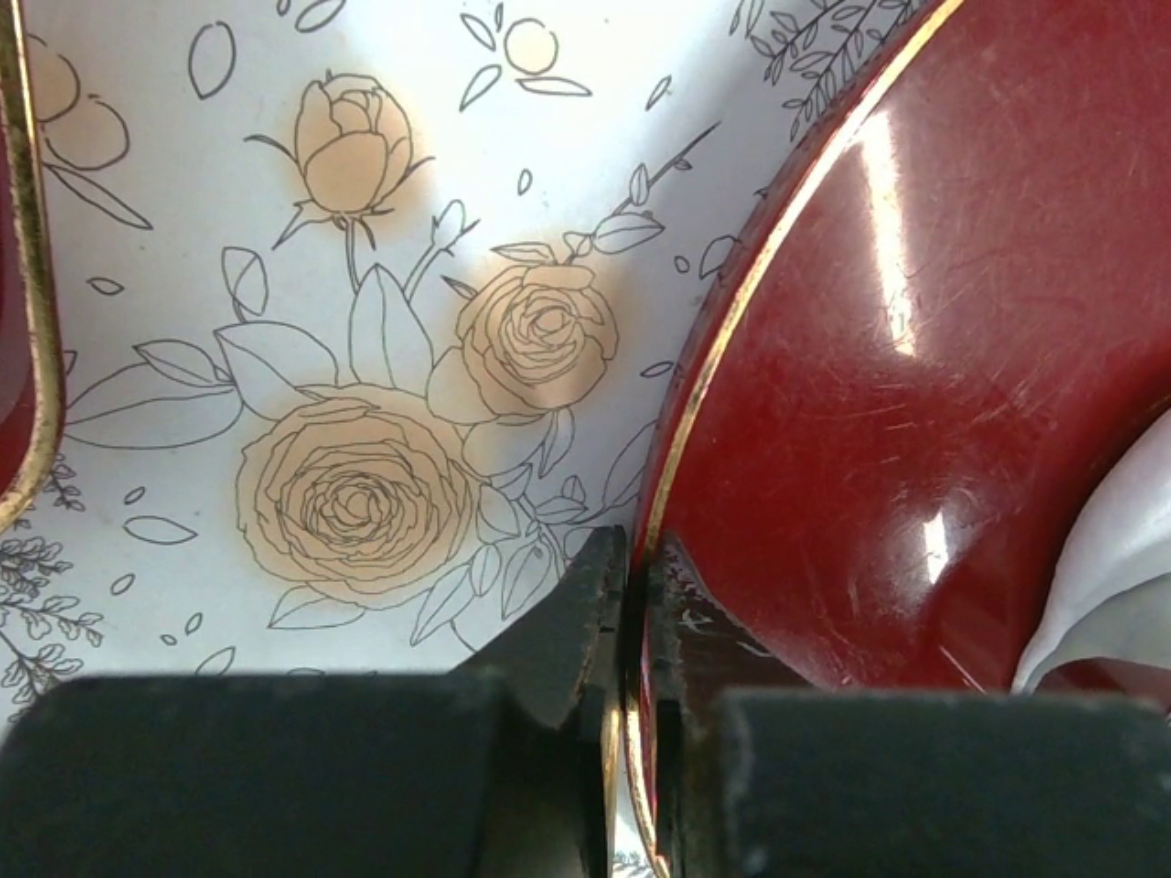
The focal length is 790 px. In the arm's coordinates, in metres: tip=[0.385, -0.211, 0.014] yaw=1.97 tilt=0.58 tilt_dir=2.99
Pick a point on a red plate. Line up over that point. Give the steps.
Red plate: at (1085, 214)
Going straight down, the gripper lands at: (632, 542)
Offset right in the picture ≈ 0.089 m
Offset up in the picture ≈ 0.059 m
Picture right, in the arm's axes = (cos(yaw), sin(yaw)) = (cos(1.97), sin(1.97)) = (-0.389, 0.921)
Picture up, in the arm's axes = (-sin(yaw), cos(yaw)) = (-0.921, -0.389)
Move = offset right × picture right + offset up × picture up = 0.089 × (-0.389, 0.921) + 0.059 × (-0.921, -0.389) = (-0.089, 0.059) m
New position = tip + move = (0.385, -0.211) + (-0.089, 0.059) = (0.296, -0.152) m
Length of the move = √((-0.089)² + 0.059²) = 0.107 m
Lined up before the move (within 0.02 m)? 0.107 ≥ 0.02, so no
